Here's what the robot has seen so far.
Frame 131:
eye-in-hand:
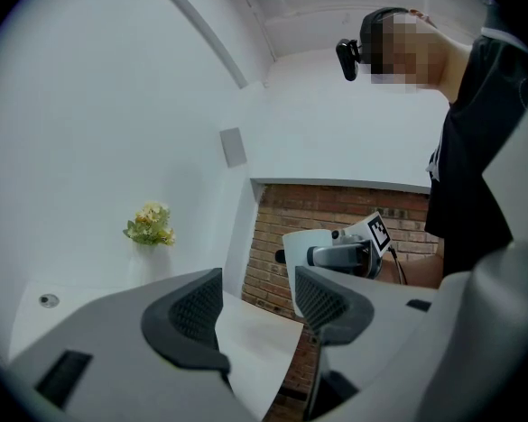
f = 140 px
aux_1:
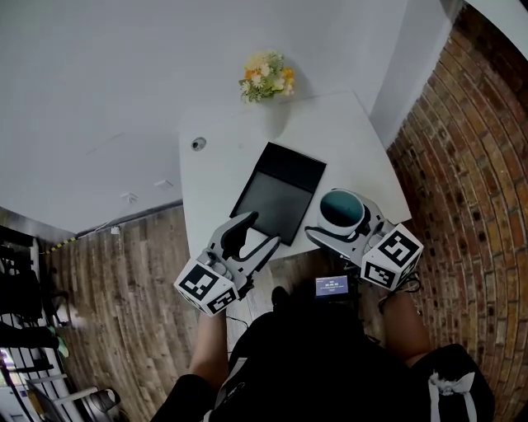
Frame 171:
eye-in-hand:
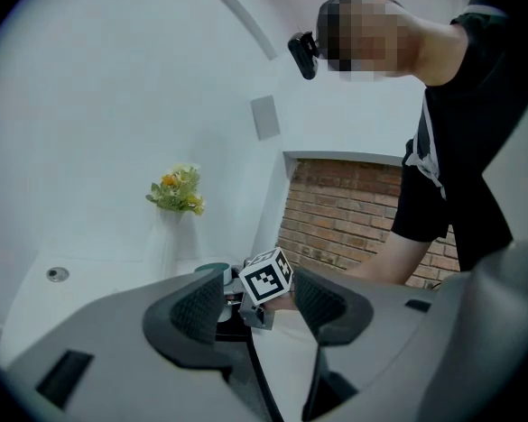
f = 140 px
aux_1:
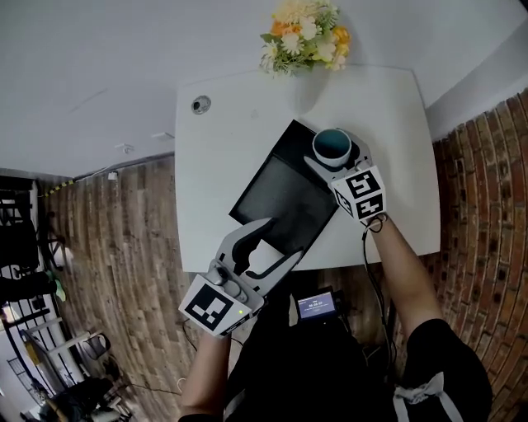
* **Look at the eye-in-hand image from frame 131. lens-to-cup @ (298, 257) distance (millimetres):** 175
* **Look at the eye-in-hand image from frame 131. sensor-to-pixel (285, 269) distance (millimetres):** 744
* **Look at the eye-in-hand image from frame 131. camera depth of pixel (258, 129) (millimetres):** 830
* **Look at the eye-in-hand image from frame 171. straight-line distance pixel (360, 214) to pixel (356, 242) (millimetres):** 143
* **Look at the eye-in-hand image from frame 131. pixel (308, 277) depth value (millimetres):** 79
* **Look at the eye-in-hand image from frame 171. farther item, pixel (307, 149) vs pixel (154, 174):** pixel (307, 149)
